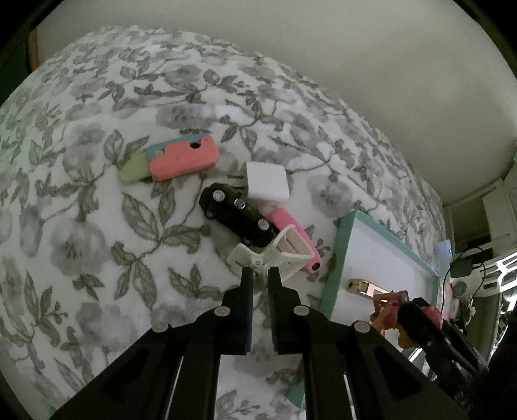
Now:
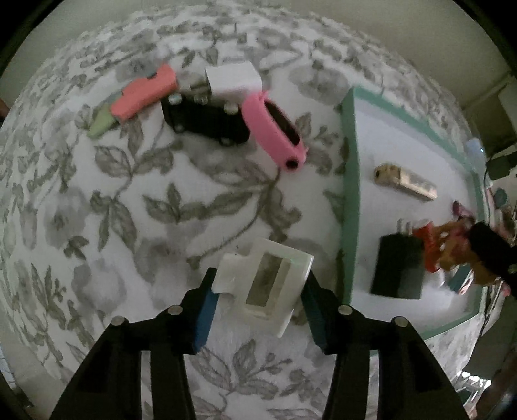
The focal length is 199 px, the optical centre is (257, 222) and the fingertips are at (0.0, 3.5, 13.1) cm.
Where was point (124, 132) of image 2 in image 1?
[156, 192]
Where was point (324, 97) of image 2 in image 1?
[329, 209]
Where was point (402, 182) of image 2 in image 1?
[367, 294]
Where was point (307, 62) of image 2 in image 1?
[325, 172]
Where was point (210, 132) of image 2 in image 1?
[235, 229]
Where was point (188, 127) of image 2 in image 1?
[218, 217]
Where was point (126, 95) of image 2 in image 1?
[167, 157]
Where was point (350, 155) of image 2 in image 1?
[335, 269]
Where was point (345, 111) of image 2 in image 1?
[342, 228]
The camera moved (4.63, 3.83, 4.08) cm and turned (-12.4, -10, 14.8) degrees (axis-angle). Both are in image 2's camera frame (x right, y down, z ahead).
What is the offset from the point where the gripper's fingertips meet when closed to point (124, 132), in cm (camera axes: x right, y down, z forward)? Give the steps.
In image 1: (156, 192)
Lens distortion: too large to triangulate
Depth ≈ 13.8 cm
Right of the camera ≈ -12.2 cm
Down from the camera ≈ -8.2 cm
From the fingertips = (right, down, depth) − fingertips = (-12.2, -8.2, 13.8) − (0.0, 3.5, 13.1) = (-12.2, -11.7, 0.7) cm
Between the fingers? no
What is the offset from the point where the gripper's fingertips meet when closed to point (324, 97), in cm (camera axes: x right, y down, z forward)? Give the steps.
In image 1: (329, 209)
Lens distortion: too large to triangulate
Depth ≈ 16.8 cm
Right of the camera ≈ 7.0 cm
Down from the camera ≈ -12.9 cm
From the fingertips = (right, down, depth) − fingertips = (7.0, -12.9, 16.8) − (0.0, 3.5, 13.1) = (7.0, -16.4, 3.7) cm
Between the fingers? no
